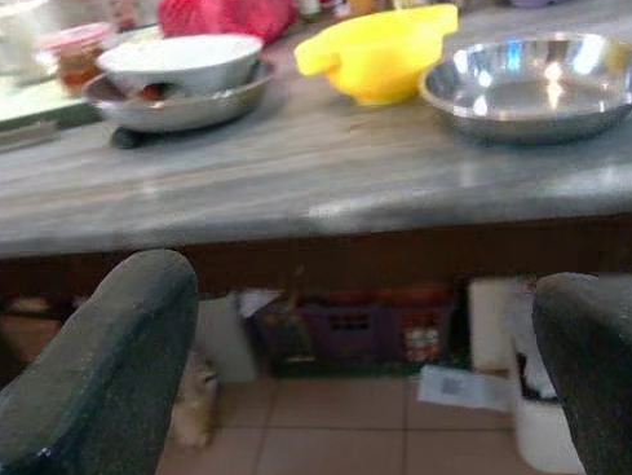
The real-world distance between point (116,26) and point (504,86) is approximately 65.2 cm.
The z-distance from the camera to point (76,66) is 56.2 cm.
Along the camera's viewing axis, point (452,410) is 101.0 cm out.
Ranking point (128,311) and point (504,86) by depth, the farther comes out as point (504,86).
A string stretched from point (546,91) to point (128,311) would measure 39.7 cm.
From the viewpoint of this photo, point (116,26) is 82.8 cm away.
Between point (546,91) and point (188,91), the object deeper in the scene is point (188,91).
